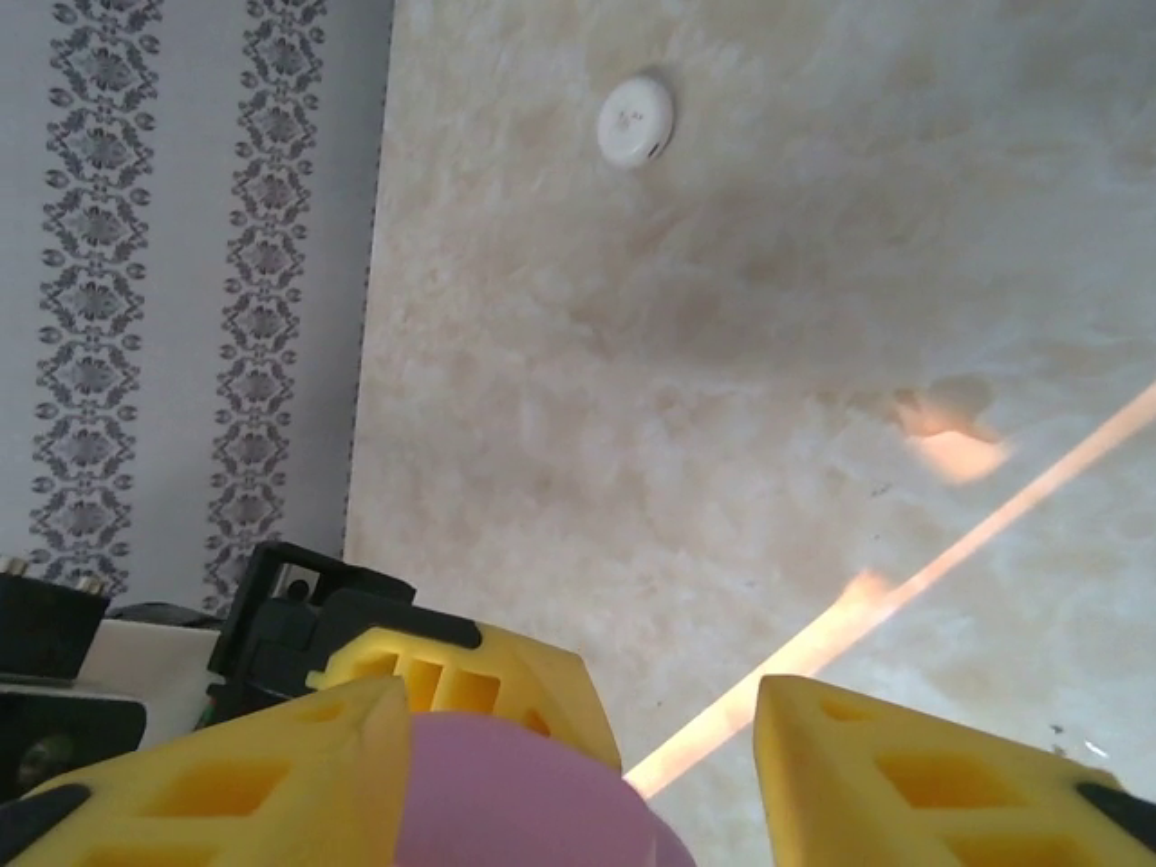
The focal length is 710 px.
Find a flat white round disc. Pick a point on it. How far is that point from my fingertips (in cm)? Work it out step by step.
Where the fingertips would meet: pixel (583, 709), depth ≈ 9.3 cm
Flat white round disc: pixel (634, 118), depth ≈ 39.7 cm
Ahead = object depth - fingertip depth = 39.7 - 9.3 = 30.4 cm
Right of the fingertips ≈ 3.1 cm
Down from the fingertips ≈ -21.6 cm
Distance = √(ahead² + right² + down²) = √(30.4² + 3.1² + (-21.6)²) = 37.4 cm
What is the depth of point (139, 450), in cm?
61.0
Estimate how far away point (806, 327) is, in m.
0.344
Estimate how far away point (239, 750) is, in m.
0.070
